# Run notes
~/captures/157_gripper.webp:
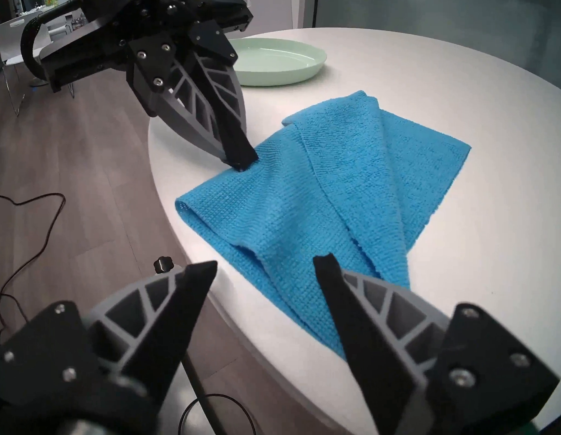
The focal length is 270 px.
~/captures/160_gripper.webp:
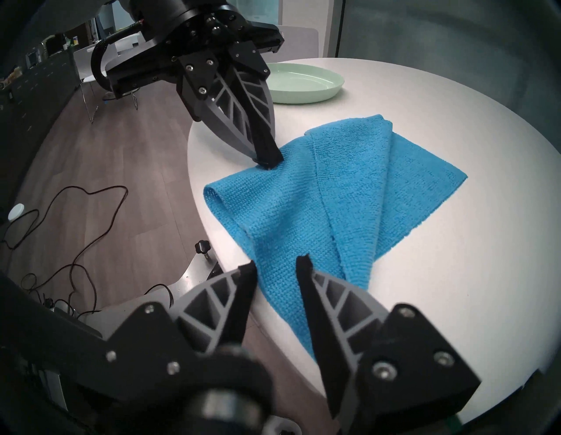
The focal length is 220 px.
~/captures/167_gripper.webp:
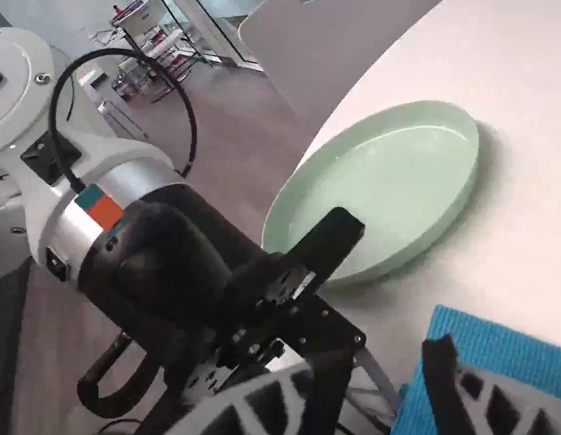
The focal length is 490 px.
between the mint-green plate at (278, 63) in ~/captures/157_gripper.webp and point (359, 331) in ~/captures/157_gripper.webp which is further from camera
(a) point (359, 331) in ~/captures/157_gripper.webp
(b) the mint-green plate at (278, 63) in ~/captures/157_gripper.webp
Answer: b
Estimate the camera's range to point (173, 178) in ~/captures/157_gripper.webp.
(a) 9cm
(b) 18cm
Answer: b
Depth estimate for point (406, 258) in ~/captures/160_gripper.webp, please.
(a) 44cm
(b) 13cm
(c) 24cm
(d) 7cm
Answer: b
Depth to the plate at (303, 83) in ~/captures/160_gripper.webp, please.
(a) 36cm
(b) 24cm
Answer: a
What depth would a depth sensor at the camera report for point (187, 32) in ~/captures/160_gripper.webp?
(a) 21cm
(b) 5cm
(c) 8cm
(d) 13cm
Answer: d
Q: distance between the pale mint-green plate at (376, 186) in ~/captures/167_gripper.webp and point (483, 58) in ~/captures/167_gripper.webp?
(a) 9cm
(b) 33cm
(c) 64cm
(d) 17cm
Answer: d
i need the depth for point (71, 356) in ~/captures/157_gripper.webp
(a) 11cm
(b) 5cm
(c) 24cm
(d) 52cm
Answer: b
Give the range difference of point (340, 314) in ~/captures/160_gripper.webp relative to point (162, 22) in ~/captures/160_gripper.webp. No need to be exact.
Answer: -4cm.
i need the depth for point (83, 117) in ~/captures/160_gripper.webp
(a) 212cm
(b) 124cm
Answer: a
